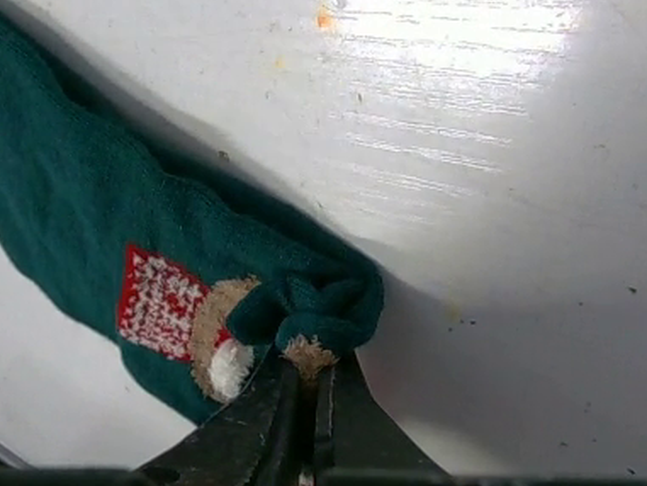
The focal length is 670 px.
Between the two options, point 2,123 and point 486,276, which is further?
point 2,123

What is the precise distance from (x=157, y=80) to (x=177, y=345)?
0.068 m

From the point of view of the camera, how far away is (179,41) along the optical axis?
0.423 ft

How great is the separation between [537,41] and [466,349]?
0.205 feet

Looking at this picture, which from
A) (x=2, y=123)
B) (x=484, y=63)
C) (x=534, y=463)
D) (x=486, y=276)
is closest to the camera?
(x=484, y=63)

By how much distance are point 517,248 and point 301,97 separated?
0.046 meters

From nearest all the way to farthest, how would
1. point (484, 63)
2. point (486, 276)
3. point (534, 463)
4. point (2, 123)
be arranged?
point (484, 63) < point (486, 276) < point (534, 463) < point (2, 123)

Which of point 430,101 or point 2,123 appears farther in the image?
point 2,123

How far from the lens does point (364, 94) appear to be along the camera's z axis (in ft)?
0.361

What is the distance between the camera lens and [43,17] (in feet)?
0.493

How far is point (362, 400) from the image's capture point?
0.102m

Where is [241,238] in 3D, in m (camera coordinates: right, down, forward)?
(-0.017, -0.001, 0.139)

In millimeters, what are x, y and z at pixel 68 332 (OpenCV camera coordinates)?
(-95, 34, 251)

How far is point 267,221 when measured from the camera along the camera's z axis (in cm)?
14.2

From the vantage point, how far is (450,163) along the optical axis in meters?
0.107

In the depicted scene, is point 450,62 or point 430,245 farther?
point 430,245

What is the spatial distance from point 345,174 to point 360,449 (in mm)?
55

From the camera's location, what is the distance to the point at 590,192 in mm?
96

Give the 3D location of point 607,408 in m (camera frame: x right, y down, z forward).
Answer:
(0.051, 0.029, 0.116)

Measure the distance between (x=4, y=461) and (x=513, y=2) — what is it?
0.488m

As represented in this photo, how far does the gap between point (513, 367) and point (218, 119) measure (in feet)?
0.247

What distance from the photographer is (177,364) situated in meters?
0.176

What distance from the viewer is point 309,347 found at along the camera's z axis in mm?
125
